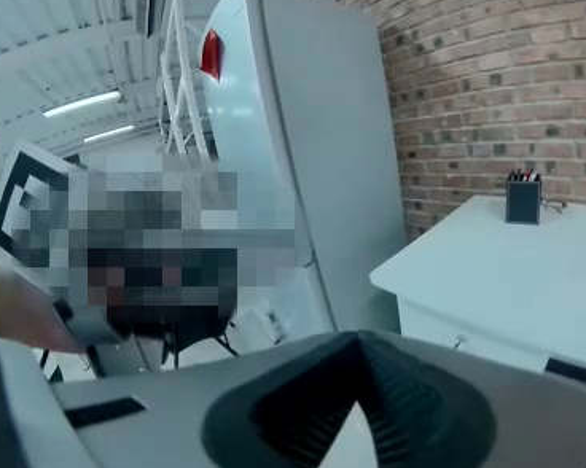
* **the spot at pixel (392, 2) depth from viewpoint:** 646 mm
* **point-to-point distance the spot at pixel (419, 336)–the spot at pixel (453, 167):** 639 mm
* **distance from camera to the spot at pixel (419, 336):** 487 mm
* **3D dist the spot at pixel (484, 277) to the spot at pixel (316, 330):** 656 mm
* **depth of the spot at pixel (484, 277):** 350 mm
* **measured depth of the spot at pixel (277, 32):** 534 mm
